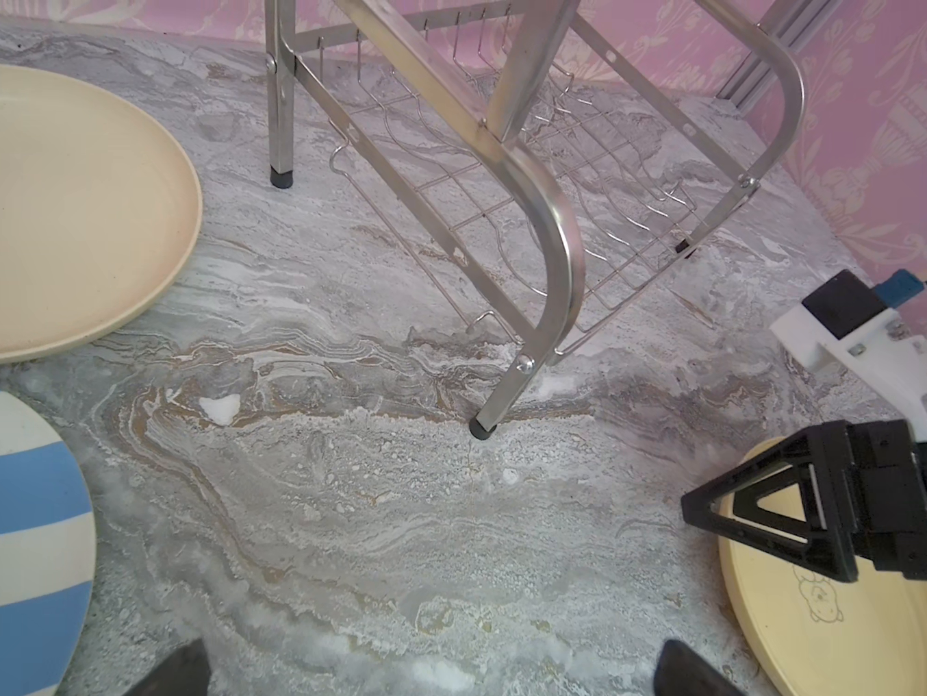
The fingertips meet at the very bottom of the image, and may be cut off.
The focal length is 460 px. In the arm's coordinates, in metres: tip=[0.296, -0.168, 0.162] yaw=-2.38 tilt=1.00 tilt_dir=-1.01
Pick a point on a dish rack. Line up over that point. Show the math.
Dish rack: pixel (502, 149)
Spot straight below the gripper: (334, 673)
Gap right in the picture ≈ 0.032 m
Gap up in the picture ≈ 0.171 m
Picture right, in the arm's axes = (cos(yaw), sin(yaw)) = (cos(-2.38), sin(-2.38)) = (-0.724, -0.690)
Picture up, in the arm's axes = (-sin(yaw), cos(yaw)) = (0.690, -0.724)
Move = gap right × picture right + gap up × picture up = 0.032 × (-0.724, -0.690) + 0.171 × (0.690, -0.724) = (0.095, -0.146) m
Target = tip + move = (0.296, -0.168) + (0.095, -0.146) = (0.391, -0.314) m
Distance to move = √(0.095² + (-0.146)²) = 0.174 m
Lined up to begin with (within 0.02 m)? 0.174 ≥ 0.02, so no
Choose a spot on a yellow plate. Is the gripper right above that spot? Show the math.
Yellow plate: pixel (868, 649)
Spot straight below the gripper: (334, 673)
Gap right in the picture ≈ 0.354 m
Gap up in the picture ≈ 0.011 m
Picture right, in the arm's axes = (cos(yaw), sin(yaw)) = (cos(-2.38), sin(-2.38)) = (-0.724, -0.690)
Picture up, in the arm's axes = (-sin(yaw), cos(yaw)) = (0.690, -0.724)
Move = gap right × picture right + gap up × picture up = 0.354 × (-0.724, -0.690) + 0.011 × (0.690, -0.724) = (-0.249, -0.252) m
Target = tip + move = (0.296, -0.168) + (-0.249, -0.252) = (0.047, -0.420) m
Distance to move = √((-0.249)² + (-0.252)²) = 0.354 m
Lined up (within 0.02 m)? 0.354 ≥ 0.02, so no
